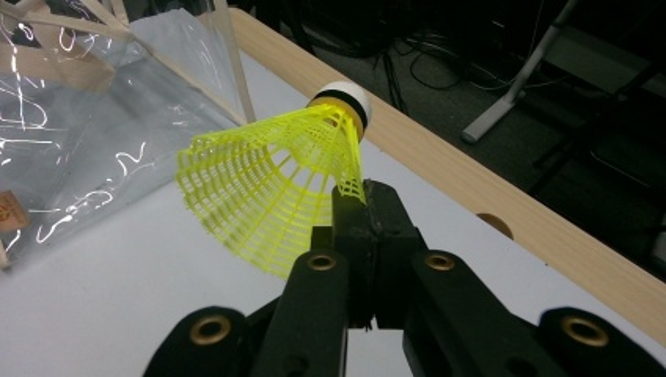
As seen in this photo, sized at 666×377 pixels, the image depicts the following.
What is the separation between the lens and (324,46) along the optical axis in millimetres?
1691

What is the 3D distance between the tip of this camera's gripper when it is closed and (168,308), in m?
0.218

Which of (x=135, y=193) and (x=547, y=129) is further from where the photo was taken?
(x=547, y=129)

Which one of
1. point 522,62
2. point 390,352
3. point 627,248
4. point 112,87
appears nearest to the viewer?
point 390,352

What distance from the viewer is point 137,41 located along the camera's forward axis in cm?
42.6

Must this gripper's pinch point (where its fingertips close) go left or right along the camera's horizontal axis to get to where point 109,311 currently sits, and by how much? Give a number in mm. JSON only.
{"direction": "left", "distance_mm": 177}

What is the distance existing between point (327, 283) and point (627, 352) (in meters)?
0.049

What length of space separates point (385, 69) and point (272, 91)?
4.354 feet

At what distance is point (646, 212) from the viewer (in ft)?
4.145

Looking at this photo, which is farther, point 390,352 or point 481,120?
point 481,120

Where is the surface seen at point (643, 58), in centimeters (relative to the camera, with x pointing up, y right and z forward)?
(44.0, 105.3, 114.6)

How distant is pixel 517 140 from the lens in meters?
1.428

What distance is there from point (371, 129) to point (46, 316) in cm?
36.6

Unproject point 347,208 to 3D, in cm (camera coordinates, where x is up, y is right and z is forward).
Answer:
(-0.5, 0.5, 9.5)

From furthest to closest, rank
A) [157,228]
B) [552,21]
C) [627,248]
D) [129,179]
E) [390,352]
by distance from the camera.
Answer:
1. [552,21]
2. [627,248]
3. [129,179]
4. [157,228]
5. [390,352]

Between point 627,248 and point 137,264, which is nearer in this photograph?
point 137,264

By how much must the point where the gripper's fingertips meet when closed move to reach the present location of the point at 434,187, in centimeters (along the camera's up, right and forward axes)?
(1.0, 10.0, 25.0)

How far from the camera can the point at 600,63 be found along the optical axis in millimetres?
1224

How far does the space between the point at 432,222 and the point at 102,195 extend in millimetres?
312

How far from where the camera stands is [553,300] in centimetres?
29.8

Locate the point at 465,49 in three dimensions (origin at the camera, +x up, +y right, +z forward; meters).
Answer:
(0.708, 0.679, 1.718)

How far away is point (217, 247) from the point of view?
297mm

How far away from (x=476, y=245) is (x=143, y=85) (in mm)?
415

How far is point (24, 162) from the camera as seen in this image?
0.303 meters

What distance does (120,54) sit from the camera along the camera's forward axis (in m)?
0.331

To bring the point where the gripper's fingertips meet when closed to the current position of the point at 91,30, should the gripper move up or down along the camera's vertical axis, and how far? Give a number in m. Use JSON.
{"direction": "up", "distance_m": 0.151}

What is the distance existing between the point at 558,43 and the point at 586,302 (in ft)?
4.405
